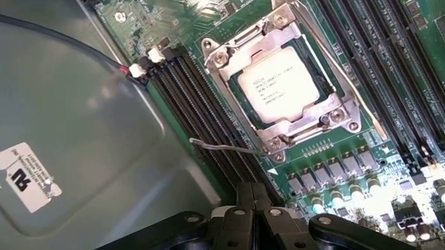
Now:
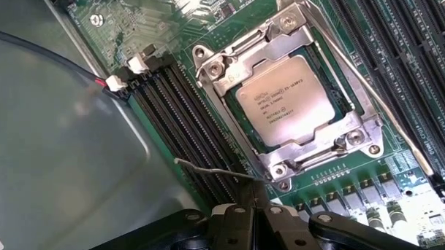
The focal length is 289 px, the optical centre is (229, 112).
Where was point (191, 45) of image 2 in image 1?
[200, 38]
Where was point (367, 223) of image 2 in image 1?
[349, 190]
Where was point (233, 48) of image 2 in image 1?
[235, 40]
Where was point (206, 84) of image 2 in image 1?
[213, 71]
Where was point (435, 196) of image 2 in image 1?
[403, 164]
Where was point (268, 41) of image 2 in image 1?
[264, 35]
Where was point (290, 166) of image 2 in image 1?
[283, 140]
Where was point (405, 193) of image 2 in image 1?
[380, 163]
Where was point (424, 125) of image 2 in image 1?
[394, 105]
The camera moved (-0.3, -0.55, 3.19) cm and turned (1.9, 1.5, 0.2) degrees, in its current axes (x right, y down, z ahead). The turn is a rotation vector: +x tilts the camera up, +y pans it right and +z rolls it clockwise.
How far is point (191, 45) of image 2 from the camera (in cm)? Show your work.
Match in image 1: (200, 38)
Lens distortion: small
With the camera's turn undone = (200, 38) rotated by (-1.9, -1.5, -0.2) degrees = (192, 48)
Disparity in y = 48 - 45 = 3 px, too small to triangulate
Depth by eye: about 16.6 cm
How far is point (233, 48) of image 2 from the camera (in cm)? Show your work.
Match in image 1: (235, 40)
Lens distortion: small
With the camera's turn undone = (235, 40) rotated by (-1.9, -1.5, -0.2) degrees = (227, 50)
Disparity in x = 227 - 233 = -6 px, too small to triangulate
Depth by eye: about 15.4 cm
